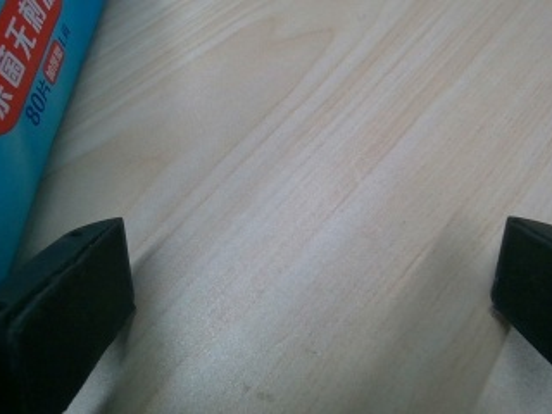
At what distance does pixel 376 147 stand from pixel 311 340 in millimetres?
63

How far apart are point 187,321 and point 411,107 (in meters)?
0.099

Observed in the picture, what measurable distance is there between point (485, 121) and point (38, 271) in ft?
0.437

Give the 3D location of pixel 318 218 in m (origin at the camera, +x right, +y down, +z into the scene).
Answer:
(0.012, 0.003, 0.109)

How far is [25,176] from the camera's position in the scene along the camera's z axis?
98 mm

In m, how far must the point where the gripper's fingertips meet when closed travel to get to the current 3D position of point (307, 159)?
0.023

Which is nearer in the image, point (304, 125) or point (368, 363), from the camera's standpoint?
point (368, 363)

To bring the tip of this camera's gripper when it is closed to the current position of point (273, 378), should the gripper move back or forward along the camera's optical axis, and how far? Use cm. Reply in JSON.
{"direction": "back", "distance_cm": 2.4}

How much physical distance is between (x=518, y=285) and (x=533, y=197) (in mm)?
46

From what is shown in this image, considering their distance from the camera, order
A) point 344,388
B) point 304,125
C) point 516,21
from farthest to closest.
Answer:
point 516,21 → point 304,125 → point 344,388

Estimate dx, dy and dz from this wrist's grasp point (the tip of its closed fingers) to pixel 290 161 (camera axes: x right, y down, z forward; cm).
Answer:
(-0.5, -2.2, 0.4)

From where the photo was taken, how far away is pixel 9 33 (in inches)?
3.71

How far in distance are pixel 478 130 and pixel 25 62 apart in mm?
137

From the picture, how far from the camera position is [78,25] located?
12.2cm

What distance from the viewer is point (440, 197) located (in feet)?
0.369

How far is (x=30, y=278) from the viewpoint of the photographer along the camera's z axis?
0.200ft

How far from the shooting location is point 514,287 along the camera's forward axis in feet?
0.267

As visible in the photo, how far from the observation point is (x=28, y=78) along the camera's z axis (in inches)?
3.95

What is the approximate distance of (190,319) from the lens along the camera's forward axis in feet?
0.314

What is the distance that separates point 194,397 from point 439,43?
146mm

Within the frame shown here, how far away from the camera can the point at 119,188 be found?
113 mm

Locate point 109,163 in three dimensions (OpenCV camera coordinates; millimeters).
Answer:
(-52, -14, 117)

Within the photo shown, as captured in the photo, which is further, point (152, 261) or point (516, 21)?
point (516, 21)

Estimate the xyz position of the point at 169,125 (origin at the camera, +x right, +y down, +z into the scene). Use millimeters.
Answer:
(-35, -27, 124)

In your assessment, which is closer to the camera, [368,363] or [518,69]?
[368,363]

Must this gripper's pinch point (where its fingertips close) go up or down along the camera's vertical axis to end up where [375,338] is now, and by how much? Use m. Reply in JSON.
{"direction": "down", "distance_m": 0.026}

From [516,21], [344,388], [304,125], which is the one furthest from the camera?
[516,21]
